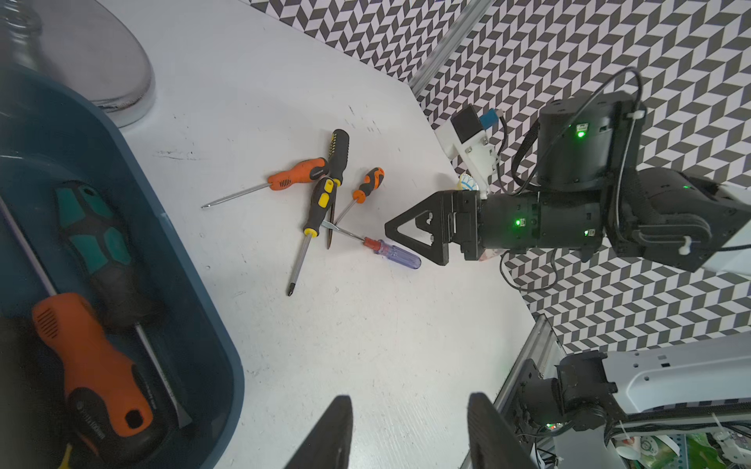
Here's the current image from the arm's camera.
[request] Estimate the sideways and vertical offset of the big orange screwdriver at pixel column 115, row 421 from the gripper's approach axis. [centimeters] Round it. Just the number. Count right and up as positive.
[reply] -15, -5
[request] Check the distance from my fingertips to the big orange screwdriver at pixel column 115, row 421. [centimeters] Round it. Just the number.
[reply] 16
